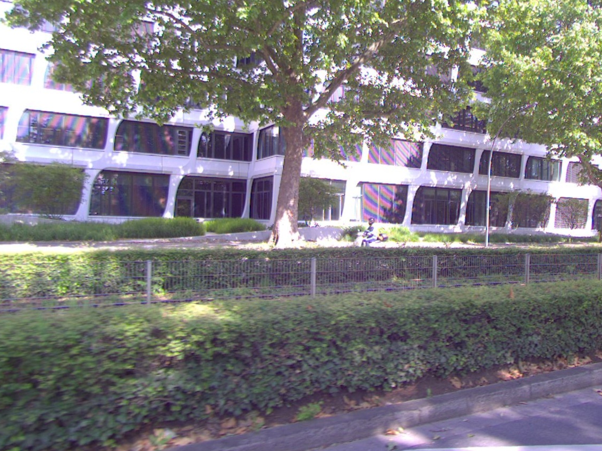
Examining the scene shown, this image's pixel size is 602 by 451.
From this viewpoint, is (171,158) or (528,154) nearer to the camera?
(171,158)

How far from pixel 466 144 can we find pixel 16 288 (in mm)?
41177

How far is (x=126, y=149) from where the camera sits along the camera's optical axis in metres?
38.7

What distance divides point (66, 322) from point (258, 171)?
32.4 m

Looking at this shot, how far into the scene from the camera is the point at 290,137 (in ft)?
80.3

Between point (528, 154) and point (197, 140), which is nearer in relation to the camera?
point (197, 140)

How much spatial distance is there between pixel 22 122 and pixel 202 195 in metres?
12.4

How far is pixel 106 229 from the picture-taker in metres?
25.5

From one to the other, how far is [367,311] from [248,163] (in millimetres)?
38395

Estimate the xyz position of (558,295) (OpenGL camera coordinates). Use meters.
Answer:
(2.77, -0.72, -5.37)

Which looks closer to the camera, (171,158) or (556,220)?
(171,158)

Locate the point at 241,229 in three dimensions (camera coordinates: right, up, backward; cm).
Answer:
(-307, -21, -2810)

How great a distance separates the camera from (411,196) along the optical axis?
4258 cm

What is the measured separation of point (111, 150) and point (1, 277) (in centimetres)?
3054

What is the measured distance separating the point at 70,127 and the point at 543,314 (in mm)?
37522

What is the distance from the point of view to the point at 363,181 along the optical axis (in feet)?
134

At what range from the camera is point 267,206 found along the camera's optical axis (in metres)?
38.7

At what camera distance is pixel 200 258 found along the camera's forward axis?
11.0 meters

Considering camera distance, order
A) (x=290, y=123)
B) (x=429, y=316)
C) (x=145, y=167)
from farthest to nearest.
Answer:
(x=145, y=167) > (x=290, y=123) > (x=429, y=316)

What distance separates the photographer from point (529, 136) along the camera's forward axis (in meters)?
42.3

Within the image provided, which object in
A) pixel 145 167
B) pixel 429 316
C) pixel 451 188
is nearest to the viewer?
pixel 429 316

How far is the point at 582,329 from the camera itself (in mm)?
5543

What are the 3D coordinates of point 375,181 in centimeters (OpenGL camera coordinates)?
(599, 335, -4106)
